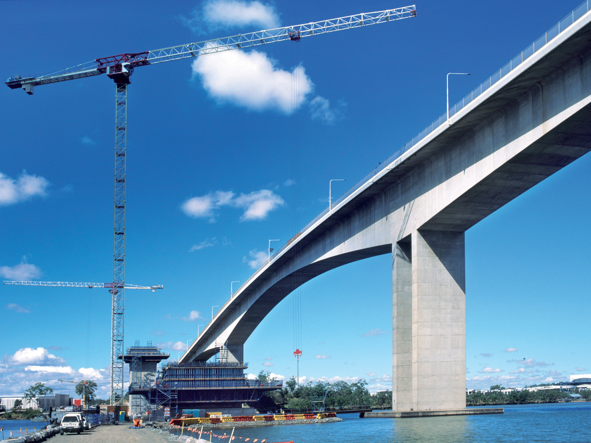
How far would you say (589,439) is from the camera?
3582 centimetres

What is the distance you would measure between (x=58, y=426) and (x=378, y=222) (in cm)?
4457

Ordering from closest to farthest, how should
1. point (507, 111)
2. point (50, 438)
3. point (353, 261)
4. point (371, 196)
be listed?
point (507, 111)
point (50, 438)
point (371, 196)
point (353, 261)

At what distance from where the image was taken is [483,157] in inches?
1623

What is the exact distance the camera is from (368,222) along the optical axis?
195 feet

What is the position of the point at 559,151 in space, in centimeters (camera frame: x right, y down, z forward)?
(1693, -447, 3772)

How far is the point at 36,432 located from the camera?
5074 cm

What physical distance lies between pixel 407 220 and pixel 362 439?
19954 millimetres

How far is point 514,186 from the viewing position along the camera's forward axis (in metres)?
42.9

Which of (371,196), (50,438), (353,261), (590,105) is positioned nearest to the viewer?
(590,105)

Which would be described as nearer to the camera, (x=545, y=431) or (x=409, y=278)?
(x=545, y=431)

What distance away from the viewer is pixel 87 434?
173ft

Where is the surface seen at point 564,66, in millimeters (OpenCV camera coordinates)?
(15271, -8825, 33374)

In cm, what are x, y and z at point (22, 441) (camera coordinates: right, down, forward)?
(-1732, 1394, 3725)

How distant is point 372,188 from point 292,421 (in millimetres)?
33411

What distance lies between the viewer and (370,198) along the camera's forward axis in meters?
58.6

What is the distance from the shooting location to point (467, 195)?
43.7 m

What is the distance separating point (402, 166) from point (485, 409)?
24.3 m

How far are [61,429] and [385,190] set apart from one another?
121 feet

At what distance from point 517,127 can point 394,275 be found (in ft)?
65.9

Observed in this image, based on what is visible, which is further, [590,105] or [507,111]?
[507,111]

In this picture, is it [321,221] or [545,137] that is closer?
[545,137]

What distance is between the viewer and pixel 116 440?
138ft
